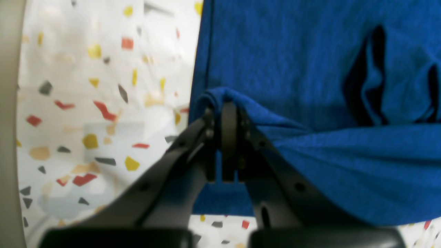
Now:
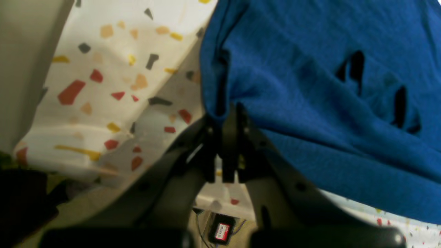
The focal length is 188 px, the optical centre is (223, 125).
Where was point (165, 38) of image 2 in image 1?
hidden
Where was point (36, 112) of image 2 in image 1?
out of view
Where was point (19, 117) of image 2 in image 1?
out of view
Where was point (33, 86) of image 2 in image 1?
out of view
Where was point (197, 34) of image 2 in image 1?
hidden
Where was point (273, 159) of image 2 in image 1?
on the gripper
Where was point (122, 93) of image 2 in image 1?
out of view
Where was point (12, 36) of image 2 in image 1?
out of view
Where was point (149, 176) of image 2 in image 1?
on the gripper
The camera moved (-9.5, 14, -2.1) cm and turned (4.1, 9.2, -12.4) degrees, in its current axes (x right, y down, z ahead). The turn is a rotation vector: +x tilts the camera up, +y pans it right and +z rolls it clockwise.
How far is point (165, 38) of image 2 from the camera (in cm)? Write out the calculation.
In image 1: hidden, so can't triangulate
Depth by eye ≈ 16.1 cm
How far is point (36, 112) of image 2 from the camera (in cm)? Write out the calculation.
In image 1: out of view, so can't triangulate
Depth by eye ≈ 13.4 cm
